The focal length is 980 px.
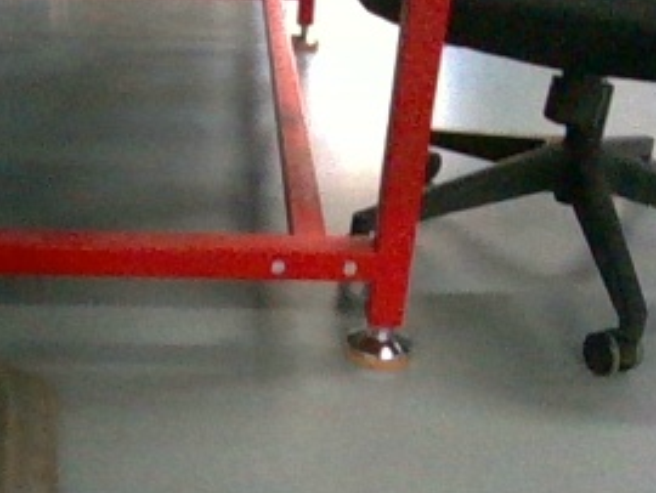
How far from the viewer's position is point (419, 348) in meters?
1.227

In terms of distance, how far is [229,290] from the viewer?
1319 mm

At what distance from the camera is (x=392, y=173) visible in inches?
42.51

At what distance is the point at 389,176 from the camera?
1081mm

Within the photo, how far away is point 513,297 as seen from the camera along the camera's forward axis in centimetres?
136.4

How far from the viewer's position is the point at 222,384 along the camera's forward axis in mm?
1118

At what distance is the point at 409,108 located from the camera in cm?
104.6

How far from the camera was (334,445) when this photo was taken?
40.84 inches

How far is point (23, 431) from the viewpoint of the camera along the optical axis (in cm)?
96.5
